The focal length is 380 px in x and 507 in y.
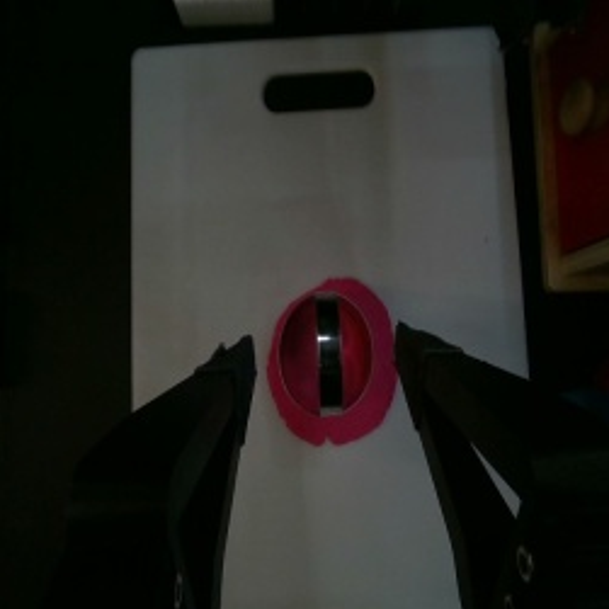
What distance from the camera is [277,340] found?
0.254 meters

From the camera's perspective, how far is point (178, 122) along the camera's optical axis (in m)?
0.278

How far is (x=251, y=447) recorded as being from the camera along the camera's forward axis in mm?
252

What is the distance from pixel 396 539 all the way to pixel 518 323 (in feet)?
0.449

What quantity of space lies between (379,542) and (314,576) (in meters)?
0.046

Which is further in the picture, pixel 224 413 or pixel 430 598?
pixel 430 598

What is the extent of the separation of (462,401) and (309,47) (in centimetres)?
25.2

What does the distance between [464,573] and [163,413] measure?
85 millimetres

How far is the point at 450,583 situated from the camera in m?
0.242

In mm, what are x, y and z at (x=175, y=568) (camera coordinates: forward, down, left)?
(73, 39, 25)

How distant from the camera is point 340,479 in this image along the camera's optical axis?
9.83 inches

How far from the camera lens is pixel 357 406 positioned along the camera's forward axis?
252 millimetres

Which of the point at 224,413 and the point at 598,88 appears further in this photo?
the point at 598,88

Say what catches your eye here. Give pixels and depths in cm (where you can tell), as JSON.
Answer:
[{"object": "cutter", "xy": [328, 355]}, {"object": "dough", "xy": [360, 411], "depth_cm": 25.2}]

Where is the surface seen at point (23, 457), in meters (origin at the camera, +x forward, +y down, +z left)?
(0.253, 0.077, 0.190)

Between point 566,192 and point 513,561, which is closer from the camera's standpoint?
point 513,561

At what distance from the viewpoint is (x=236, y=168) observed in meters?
0.274

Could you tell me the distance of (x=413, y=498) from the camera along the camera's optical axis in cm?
24.8
